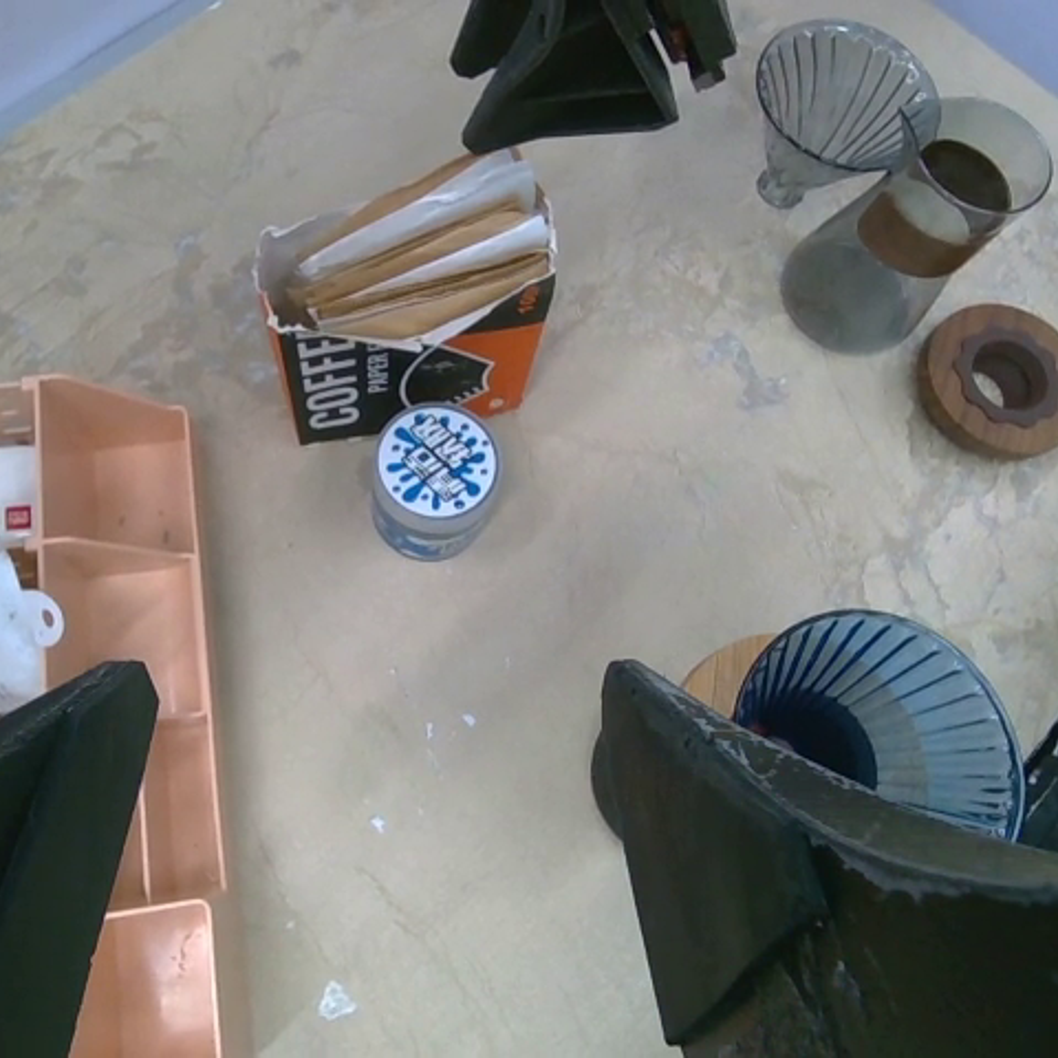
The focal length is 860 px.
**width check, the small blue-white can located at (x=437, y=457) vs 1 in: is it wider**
yes

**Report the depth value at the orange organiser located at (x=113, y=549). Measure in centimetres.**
Somewhere near 40.6 cm.

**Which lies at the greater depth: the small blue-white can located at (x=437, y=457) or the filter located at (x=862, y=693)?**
The more distant is the small blue-white can.

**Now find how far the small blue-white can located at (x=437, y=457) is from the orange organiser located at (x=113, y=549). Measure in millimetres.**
162 mm or so.

